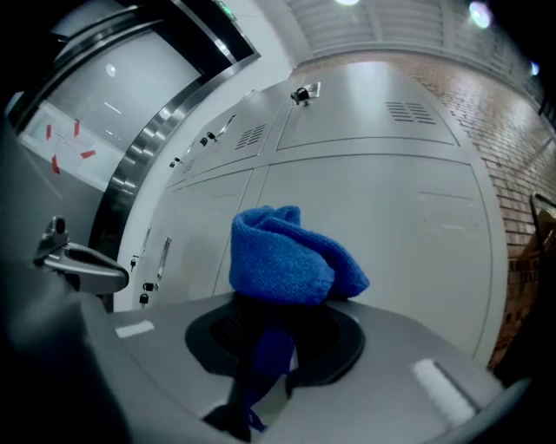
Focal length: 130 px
Question: Please report the distance between the lens and the cloth located at (291, 256). In centimeters, please. A rough figure will do. Use a full sentence.
Answer: The estimated depth of the cloth located at (291, 256) from the camera is 7 centimetres.

Question: the spot at pixel (348, 162) or the spot at pixel (252, 289) nearer to camera
Use a full sentence.
Answer: In the depth comparison of the spot at pixel (348, 162) and the spot at pixel (252, 289), the closer one is the spot at pixel (252, 289).

Question: Compared with the spot at pixel (299, 291), is the spot at pixel (393, 212) farther from the camera? (yes/no)
Answer: yes

Question: Which one's further back, the spot at pixel (221, 199) or the spot at pixel (204, 288)? Use a full sentence.
Answer: Of the pair the spot at pixel (221, 199) and the spot at pixel (204, 288), the one farther out is the spot at pixel (221, 199).

Question: What's the camera depth reading for the spot at pixel (341, 255), in centimeters? A rough figure will do. Use a full sentence.
Answer: Seen from the camera, the spot at pixel (341, 255) lies at a depth of 7 centimetres.

